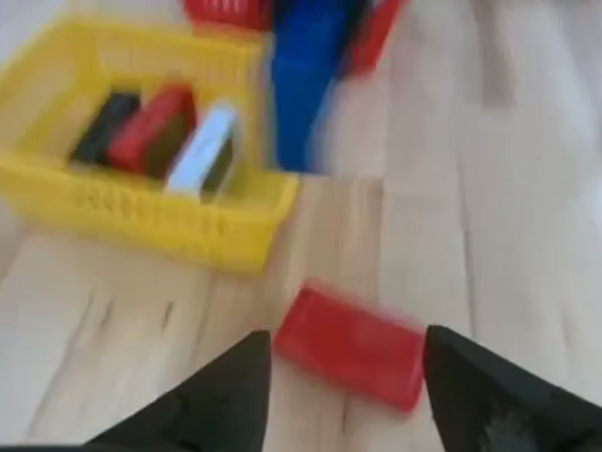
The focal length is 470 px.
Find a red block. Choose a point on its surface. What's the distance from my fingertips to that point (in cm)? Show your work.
Where the fingertips would meet: at (353, 345), depth ≈ 11.0 cm
Red block: at (352, 346), depth ≈ 19.0 cm
Forward = object depth - fingertip depth = 19.0 - 11.0 = 8.0 cm
Right of the fingertips ≈ 0.7 cm
Down from the fingertips ≈ 1.4 cm
Straight-line distance = √(forward² + right² + down²) = √(8.0² + 0.7² + 1.4²) = 8.2 cm
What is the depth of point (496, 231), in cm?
25.0
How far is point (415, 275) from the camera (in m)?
0.230
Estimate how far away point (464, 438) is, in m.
0.085
